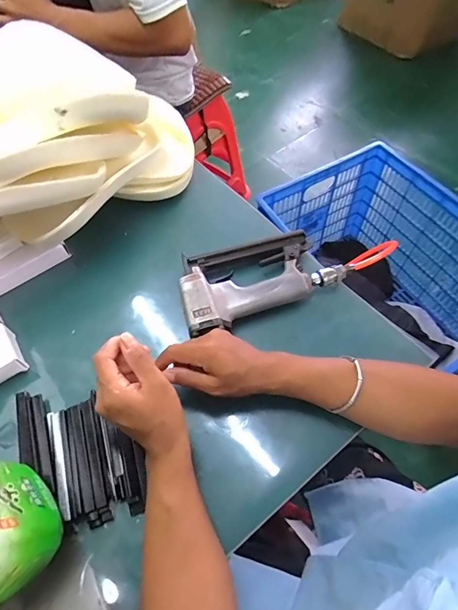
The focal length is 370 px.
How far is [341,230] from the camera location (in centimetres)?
146.0

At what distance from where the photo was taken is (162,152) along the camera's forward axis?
571 millimetres

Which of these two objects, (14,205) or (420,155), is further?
(420,155)

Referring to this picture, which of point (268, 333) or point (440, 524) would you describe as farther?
point (268, 333)

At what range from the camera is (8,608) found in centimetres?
34.1

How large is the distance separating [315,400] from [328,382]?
0.024 m

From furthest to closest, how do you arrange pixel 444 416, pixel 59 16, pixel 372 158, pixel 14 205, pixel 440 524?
pixel 372 158 > pixel 59 16 > pixel 14 205 > pixel 444 416 > pixel 440 524

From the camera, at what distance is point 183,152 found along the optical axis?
23.32 inches

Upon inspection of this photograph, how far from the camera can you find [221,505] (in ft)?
1.230

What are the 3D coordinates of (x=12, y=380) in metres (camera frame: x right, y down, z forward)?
(-0.272, 0.095, 0.461)

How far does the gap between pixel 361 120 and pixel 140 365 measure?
88.24 inches

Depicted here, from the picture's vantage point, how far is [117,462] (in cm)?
38.6

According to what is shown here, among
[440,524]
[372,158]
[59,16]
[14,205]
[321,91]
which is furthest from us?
[321,91]

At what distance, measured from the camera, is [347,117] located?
2.209 meters

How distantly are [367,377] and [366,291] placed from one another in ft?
3.539

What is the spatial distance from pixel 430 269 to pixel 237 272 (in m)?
1.030

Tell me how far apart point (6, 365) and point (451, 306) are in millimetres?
1321

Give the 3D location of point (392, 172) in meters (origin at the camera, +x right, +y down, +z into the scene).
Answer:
(0.528, -0.426, 1.182)

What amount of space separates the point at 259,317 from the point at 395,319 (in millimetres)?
1014

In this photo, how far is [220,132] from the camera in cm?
124.9

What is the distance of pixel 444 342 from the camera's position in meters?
1.250

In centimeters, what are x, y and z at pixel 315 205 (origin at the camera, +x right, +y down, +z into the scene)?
(28.9, -33.5, 123.1)
